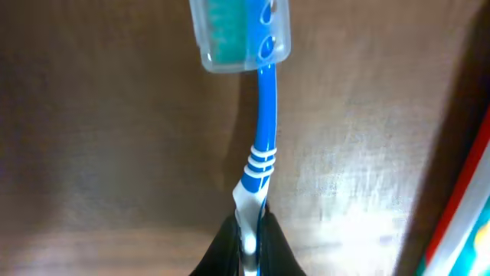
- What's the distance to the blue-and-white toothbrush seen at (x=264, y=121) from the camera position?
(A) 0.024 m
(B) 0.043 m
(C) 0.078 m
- (C) 0.078 m
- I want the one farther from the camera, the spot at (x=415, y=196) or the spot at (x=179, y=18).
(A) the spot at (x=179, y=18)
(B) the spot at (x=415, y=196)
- (B) the spot at (x=415, y=196)
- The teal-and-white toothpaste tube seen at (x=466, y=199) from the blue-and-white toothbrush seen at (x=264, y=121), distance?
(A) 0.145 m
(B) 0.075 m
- (B) 0.075 m
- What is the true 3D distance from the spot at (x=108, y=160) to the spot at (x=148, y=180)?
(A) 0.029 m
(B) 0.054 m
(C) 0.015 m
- (C) 0.015 m
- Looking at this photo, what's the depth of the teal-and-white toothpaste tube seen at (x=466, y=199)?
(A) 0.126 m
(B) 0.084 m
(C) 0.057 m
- (B) 0.084 m
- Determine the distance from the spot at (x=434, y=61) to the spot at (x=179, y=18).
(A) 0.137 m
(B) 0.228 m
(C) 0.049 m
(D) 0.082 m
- (D) 0.082 m
